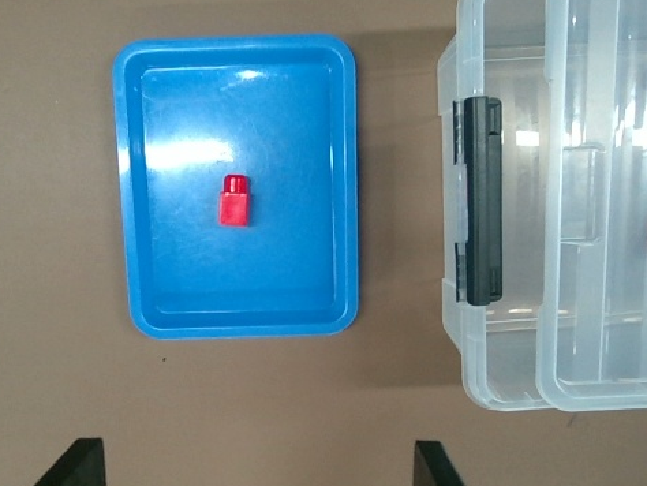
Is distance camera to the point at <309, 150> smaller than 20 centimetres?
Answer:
no
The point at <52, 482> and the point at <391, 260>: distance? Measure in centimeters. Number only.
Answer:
54.1
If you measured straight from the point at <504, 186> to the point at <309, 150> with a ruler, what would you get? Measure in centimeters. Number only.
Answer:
23.2
